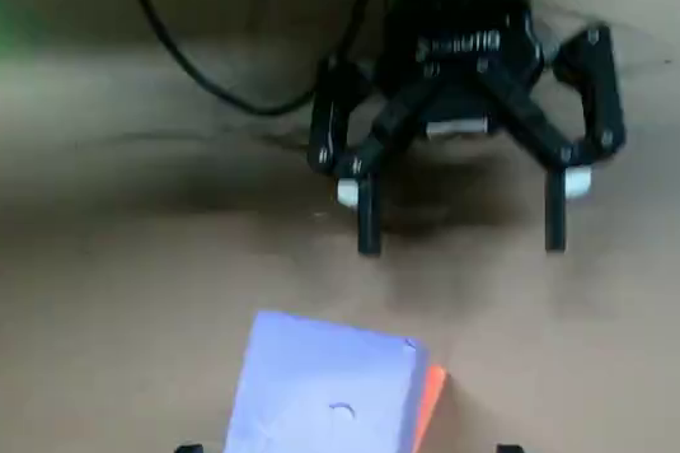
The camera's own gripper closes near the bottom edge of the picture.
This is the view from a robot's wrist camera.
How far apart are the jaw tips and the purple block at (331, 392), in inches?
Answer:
1.3
